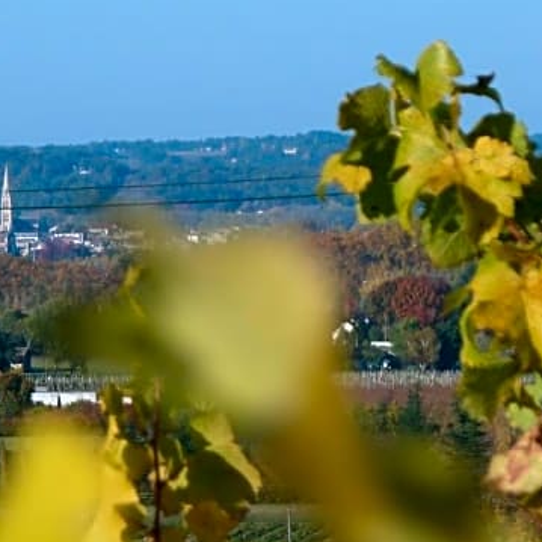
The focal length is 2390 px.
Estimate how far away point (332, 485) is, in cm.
73.4
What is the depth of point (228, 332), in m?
0.731
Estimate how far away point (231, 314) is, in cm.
73.1
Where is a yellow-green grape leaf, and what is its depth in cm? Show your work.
Location: (243, 320)
Opposite edges: (177, 249), (304, 399)
Span in the image = √((304 − 177)² + (399 − 249)²) = 197 px
True span ≈ 6.0 cm
Distance from the camera = focal length × true span ÷ span in the image = 2390 × 6.0 ÷ 197 = 72.8 cm
